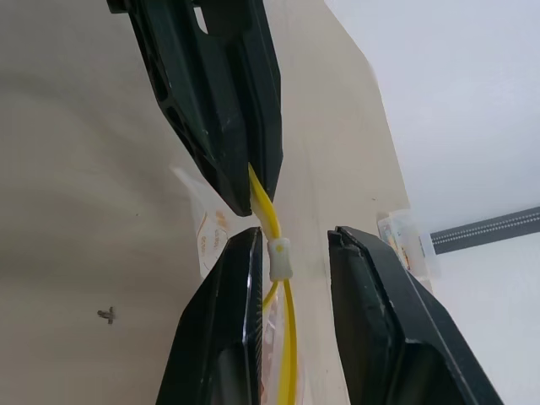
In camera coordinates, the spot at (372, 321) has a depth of 0.061 m.
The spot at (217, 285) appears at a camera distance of 0.070 m.
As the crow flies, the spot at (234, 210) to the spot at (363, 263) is 0.055 m.
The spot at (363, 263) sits 0.073 m from the camera.
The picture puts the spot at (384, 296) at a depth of 0.063 m.
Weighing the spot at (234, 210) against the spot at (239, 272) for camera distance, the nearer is the spot at (239, 272).
